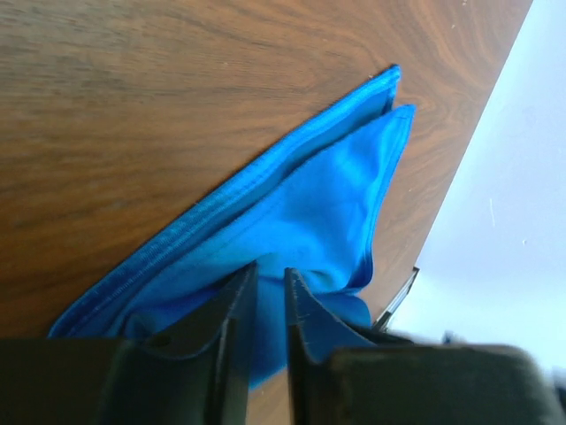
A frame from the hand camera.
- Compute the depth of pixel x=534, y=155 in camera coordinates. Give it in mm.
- About 645 mm from the camera.
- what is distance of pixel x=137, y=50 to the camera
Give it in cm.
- Around 7.6 cm.
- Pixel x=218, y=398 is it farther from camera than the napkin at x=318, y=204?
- No
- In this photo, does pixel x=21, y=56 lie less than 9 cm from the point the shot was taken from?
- Yes
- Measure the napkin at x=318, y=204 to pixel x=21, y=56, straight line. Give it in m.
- roughly 0.130 m
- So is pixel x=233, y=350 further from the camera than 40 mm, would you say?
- Yes
